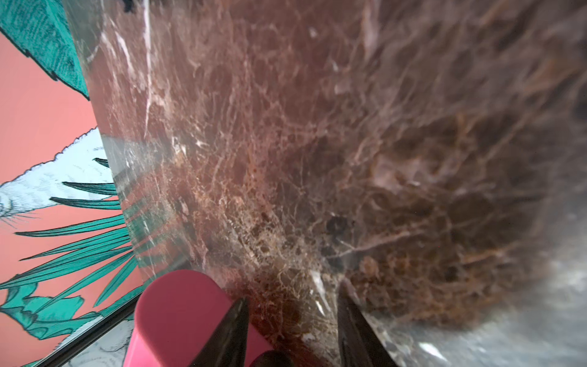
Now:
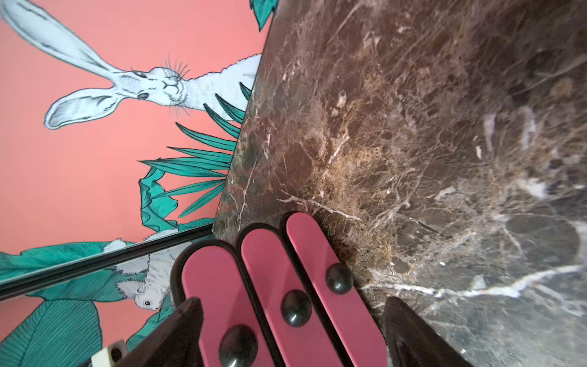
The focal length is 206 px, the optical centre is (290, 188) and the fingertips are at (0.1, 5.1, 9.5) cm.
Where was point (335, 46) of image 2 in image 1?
[152, 144]
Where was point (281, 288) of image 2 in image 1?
out of view
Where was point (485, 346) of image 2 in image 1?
out of view
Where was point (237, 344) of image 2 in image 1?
out of view
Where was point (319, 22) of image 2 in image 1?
[126, 110]
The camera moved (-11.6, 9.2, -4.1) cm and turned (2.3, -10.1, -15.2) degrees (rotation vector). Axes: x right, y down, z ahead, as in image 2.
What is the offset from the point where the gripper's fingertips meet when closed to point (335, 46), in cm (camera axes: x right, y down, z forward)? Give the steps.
Match in image 1: (152, 144)
Lens distortion: small
Without the rotation = (152, 144) rotated by (-2.3, 10.1, 15.2) degrees = (213, 129)
Disparity in x = 213 - 335 = -122 px
Pixels from centre = 213 - 290 = -77 px
Depth = (focal length · move right - pixels from centre · move ahead) / disparity = (206 · (-11.6) - (-77) · (-4.1)) / (-122) = (-2389.6 - 315.7) / (-122) = -2705.3 / (-122) = 22.2 cm
Right of the camera ≈ 4.9 cm
Down from the camera ≈ -14.3 cm
From the fingertips = (right, down, depth) - fingertips = (4.9, -14.3, 22.2) - (0.1, 5.1, 9.5) = (4.8, -19.4, 12.7) cm
Between the fingers? no
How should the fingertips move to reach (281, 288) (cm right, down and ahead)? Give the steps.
Match in image 1: out of view, so can't triangulate
Estimated depth ≈ 21.6 cm
Right of the camera ≈ -1.0 cm
Down from the camera ≈ 9.8 cm
From the fingertips = (right, down, depth) - fingertips = (-1.0, 9.8, 21.6) - (0.1, 5.1, 9.5) = (-1.1, 4.7, 12.1) cm
Between the fingers? no
